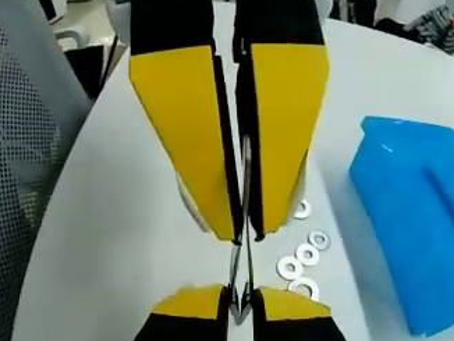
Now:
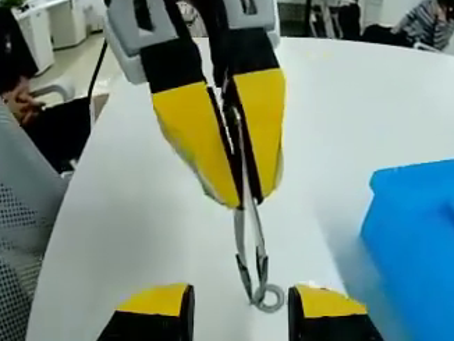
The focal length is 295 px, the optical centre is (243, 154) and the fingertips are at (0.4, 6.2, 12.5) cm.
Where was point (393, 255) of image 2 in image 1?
[377, 198]
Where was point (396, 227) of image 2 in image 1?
[381, 176]
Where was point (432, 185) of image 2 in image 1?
[416, 144]
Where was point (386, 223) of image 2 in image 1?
[373, 169]
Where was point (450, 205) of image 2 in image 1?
[431, 168]
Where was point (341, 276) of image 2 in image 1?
[331, 204]
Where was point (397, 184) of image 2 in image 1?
[385, 133]
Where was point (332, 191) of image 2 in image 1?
[328, 137]
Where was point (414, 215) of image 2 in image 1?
[398, 168]
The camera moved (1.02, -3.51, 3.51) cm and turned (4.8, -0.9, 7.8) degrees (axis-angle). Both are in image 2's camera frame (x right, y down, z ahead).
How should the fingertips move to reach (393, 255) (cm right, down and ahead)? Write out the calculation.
Match in image 1: (377, 198)
Lens distortion: too large to triangulate
Depth by eye ≈ 15.9 cm
Right of the camera ≈ 9.3 cm
Down from the camera ≈ 6.2 cm
From the fingertips = (right, down, depth) - fingertips = (9.3, 6.2, 15.9) - (0.4, 6.2, 12.5) = (8.9, 0.0, 3.4) cm
Between the fingers? no
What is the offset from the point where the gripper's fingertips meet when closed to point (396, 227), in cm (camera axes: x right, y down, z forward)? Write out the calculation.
Match in image 1: (381, 176)
Lens distortion: too large to triangulate
Depth by eye ≈ 15.6 cm
Right of the camera ≈ 9.1 cm
Down from the camera ≈ 4.3 cm
From the fingertips = (right, down, depth) - fingertips = (9.1, 4.3, 15.6) - (0.4, 6.2, 12.5) = (8.7, -1.9, 3.1) cm
Between the fingers? no
